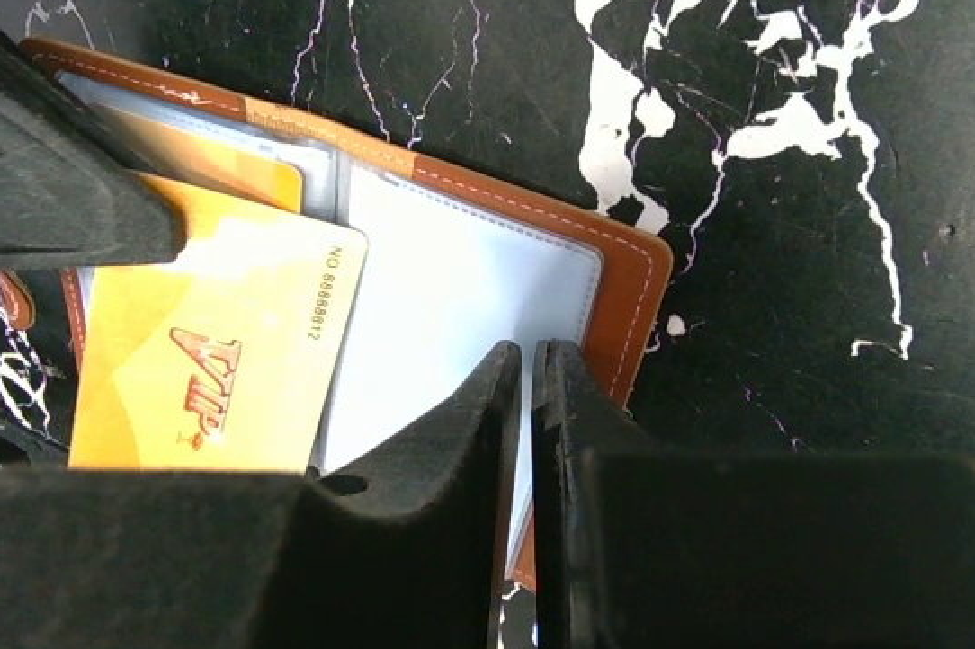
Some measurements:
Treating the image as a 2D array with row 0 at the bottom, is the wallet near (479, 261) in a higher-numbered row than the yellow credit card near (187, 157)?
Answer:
no
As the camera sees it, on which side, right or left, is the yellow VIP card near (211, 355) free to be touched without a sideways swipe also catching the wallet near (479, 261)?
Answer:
left
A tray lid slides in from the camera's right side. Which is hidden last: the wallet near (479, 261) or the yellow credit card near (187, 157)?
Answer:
the yellow credit card
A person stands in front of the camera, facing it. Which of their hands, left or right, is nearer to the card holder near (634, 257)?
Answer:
left
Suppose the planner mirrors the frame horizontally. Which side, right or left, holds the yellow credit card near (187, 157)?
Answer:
right
